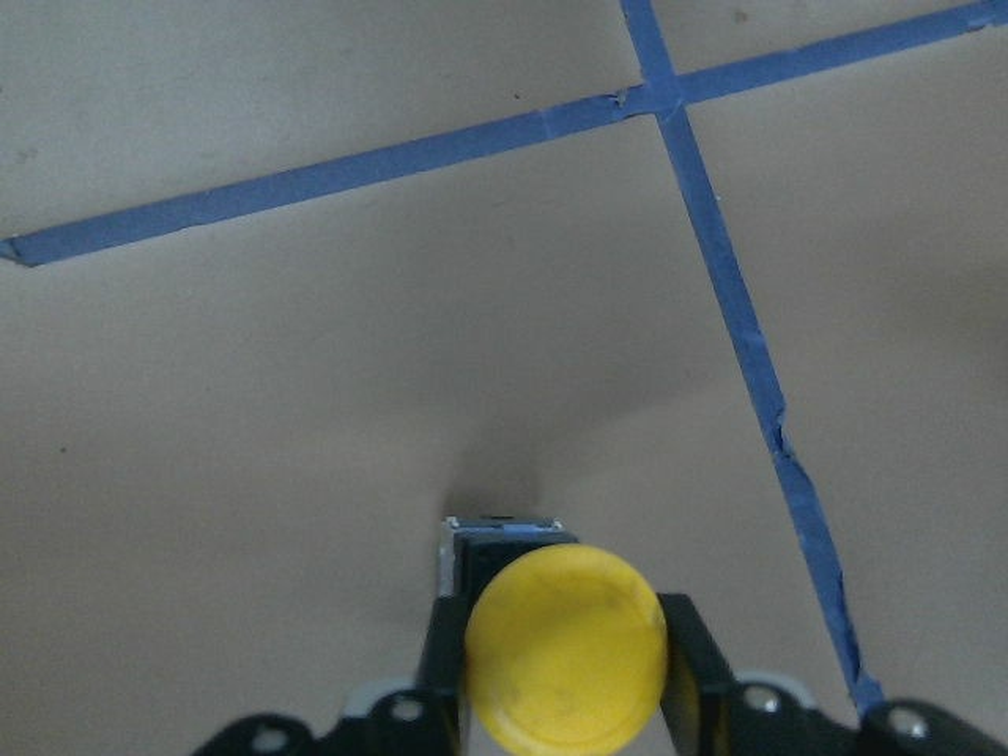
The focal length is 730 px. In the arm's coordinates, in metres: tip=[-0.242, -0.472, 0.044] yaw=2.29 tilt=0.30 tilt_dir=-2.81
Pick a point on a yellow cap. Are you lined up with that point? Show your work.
Yellow cap: at (563, 668)
Spot straight below the gripper: (561, 641)
Error right in the picture ≈ -0.004 m
Error up in the picture ≈ 0.000 m
Picture right, in the arm's axes = (cos(yaw), sin(yaw)) = (cos(2.29), sin(2.29)) = (-0.659, 0.752)
Picture up, in the arm's axes = (-sin(yaw), cos(yaw)) = (-0.752, -0.659)
Move = error right × picture right + error up × picture up = -0.004 × (-0.659, 0.752) + 0.000 × (-0.752, -0.659) = (0.003, -0.003) m
New position = tip + move = (-0.242, -0.472) + (0.003, -0.003) = (-0.239, -0.475) m
Length of the move = √(0.003² + (-0.003)²) = 0.004 m
Lined up (within 0.02 m)? 0.004 < 0.02, so yes
